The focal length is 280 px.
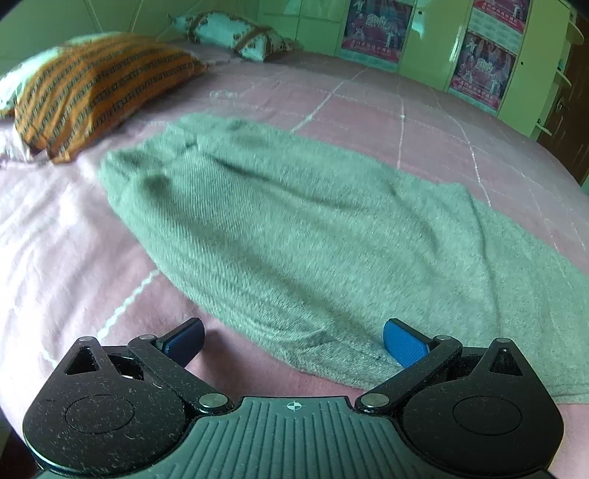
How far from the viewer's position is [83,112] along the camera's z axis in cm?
25.5

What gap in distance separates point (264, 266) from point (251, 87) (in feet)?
1.562

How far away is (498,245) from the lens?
0.753 ft

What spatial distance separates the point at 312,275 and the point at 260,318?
5.4 cm

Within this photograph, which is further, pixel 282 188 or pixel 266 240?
pixel 282 188

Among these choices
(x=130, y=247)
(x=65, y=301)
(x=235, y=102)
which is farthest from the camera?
(x=235, y=102)

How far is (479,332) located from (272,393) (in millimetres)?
145

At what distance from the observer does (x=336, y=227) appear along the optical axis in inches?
8.09

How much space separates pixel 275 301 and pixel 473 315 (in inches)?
5.67

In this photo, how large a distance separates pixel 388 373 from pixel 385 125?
1.394ft

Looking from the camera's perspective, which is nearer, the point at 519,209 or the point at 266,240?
the point at 266,240

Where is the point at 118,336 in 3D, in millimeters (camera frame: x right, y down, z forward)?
(-101, 47, 128)

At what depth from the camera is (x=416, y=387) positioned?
0.215 feet

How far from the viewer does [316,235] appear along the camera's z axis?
189mm

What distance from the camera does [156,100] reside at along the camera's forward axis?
39.2 cm

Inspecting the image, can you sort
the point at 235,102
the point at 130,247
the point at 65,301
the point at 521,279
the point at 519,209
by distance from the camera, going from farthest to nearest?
1. the point at 235,102
2. the point at 519,209
3. the point at 521,279
4. the point at 130,247
5. the point at 65,301

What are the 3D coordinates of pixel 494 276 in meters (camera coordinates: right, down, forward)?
(0.178, 0.019, 0.199)

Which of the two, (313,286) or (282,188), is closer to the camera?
(313,286)

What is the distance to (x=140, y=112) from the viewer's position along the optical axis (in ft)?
1.164

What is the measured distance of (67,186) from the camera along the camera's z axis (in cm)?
21.5

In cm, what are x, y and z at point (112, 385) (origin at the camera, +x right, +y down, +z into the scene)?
(-5.0, 3.6, 5.7)

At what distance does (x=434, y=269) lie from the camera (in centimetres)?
19.6

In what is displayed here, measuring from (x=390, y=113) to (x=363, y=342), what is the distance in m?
0.501
